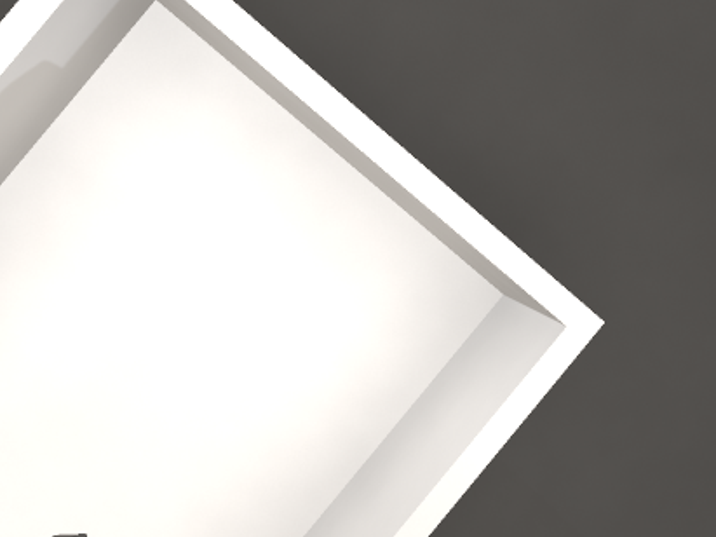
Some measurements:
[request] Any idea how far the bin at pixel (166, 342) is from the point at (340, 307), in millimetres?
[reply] 54 millimetres.
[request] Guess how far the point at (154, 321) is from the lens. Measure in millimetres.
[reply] 270 millimetres.
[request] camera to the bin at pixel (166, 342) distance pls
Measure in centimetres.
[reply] 27.1 centimetres.
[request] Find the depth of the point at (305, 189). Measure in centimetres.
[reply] 27.0 centimetres.
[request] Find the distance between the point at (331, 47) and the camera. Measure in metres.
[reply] 0.269 metres.
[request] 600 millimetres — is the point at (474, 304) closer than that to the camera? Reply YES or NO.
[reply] YES.
